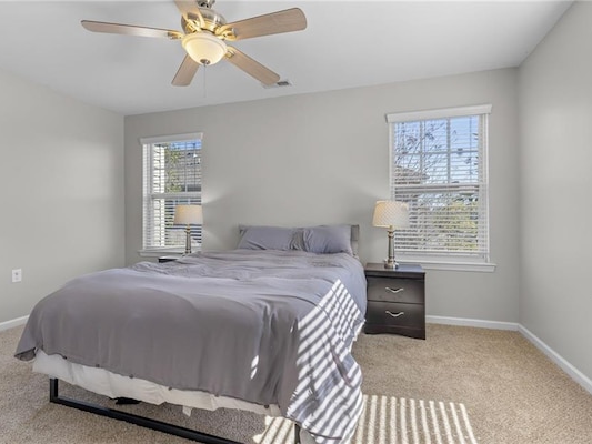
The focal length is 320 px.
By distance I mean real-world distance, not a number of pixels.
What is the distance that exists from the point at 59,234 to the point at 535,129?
490 cm

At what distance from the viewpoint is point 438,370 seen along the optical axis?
226 centimetres

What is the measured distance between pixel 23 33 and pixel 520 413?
4234mm

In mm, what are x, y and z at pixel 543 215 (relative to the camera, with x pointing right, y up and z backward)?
(1978, 49, -2573)

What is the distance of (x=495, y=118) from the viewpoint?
311 cm

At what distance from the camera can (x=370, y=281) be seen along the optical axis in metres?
2.98

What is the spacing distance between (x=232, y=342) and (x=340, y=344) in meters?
0.47

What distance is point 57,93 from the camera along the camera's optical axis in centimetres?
365

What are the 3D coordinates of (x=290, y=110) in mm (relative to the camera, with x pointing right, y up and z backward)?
(-65, 1305, -3770)

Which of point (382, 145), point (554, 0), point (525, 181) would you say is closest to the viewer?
point (554, 0)

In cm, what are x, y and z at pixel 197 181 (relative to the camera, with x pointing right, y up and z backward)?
(-130, 53, -424)

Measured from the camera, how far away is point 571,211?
2182 millimetres

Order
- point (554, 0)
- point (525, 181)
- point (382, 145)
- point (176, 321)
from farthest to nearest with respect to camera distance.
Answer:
point (382, 145) → point (525, 181) → point (554, 0) → point (176, 321)

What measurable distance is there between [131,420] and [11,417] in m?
0.67

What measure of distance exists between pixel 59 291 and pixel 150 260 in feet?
8.99

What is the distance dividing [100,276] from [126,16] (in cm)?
183

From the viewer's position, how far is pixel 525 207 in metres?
2.91

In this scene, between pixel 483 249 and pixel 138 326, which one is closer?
pixel 138 326

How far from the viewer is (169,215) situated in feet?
14.4

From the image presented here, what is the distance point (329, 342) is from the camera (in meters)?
1.36

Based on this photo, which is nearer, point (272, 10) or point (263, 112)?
point (272, 10)

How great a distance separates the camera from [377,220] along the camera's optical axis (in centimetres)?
310

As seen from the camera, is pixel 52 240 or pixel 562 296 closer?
pixel 562 296
